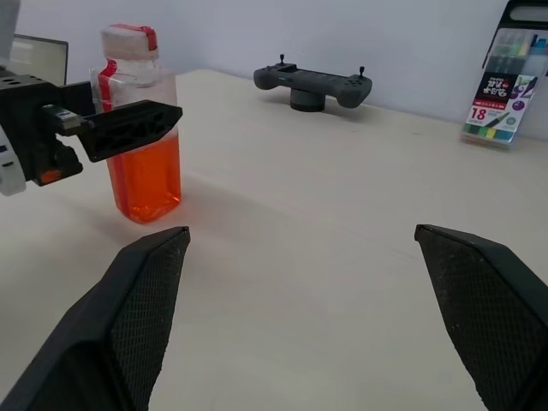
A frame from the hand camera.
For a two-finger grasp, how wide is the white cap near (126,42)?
0.026m
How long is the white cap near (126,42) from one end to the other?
0.038m
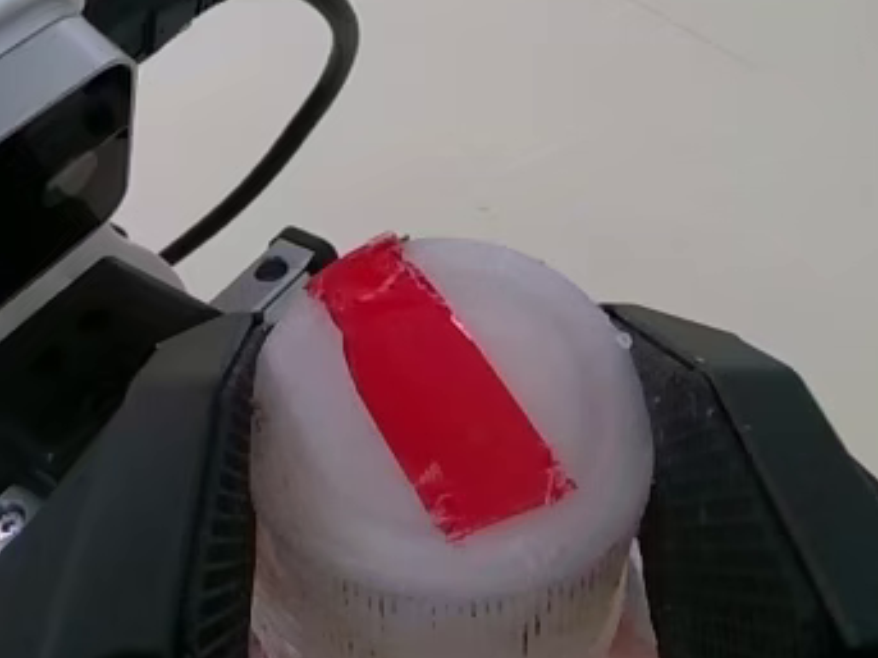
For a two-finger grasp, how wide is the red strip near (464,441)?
0.011m
